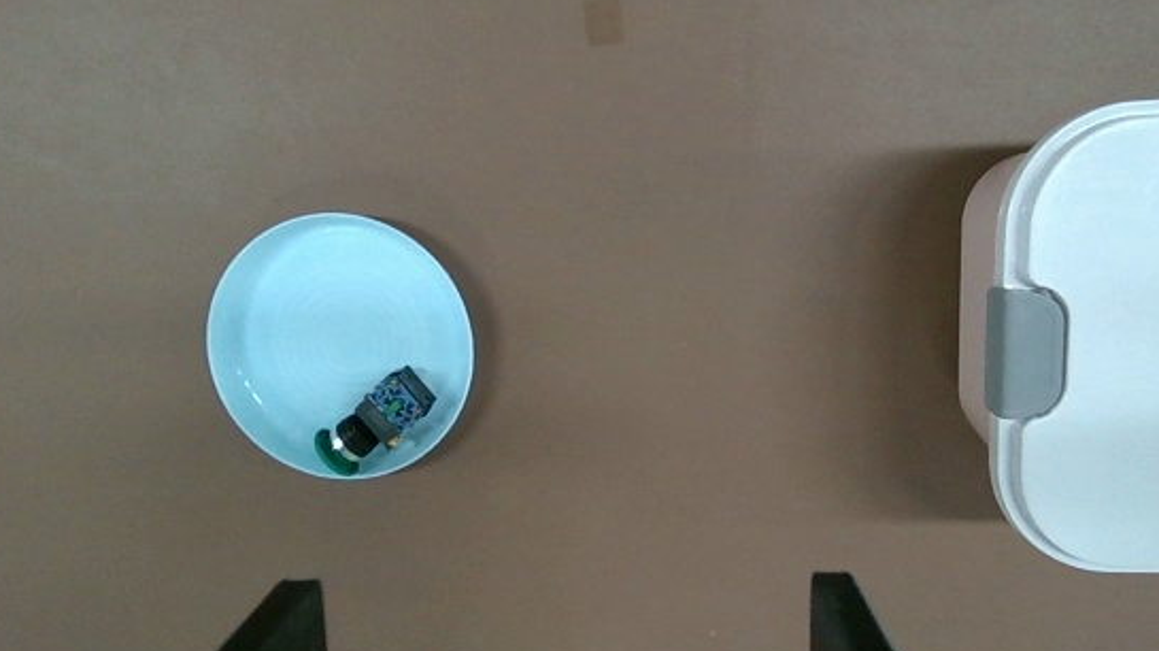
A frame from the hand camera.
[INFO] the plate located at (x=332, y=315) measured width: 18.2 centimeters
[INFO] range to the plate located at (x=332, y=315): 57.1 centimeters
